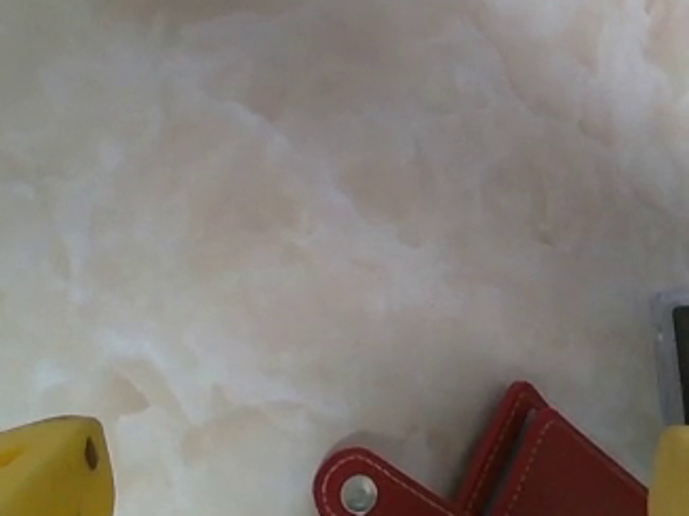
How far to the side of the end effector does the card holder at (x=559, y=502) lie? I need it in centimetres. Reply in plain English.
The left/right displacement of the card holder at (x=559, y=502) relative to the tool tip is 5.3 centimeters to the right.
How far does the hand have to reach forward to get level with the card holder at (x=559, y=502)? I need it in centimetres. Reply in plain English.
Depth-wise, along the approach, the card holder at (x=559, y=502) lies in front of the fingers by 10.6 centimeters.
In the gripper's own coordinates, how far up or down is the card holder at (x=559, y=502) from its approach axis? I need it in centimetres. Reply in plain English.
Relative to where the jaws point in the wrist view, the card holder at (x=559, y=502) is 12.6 centimeters down.
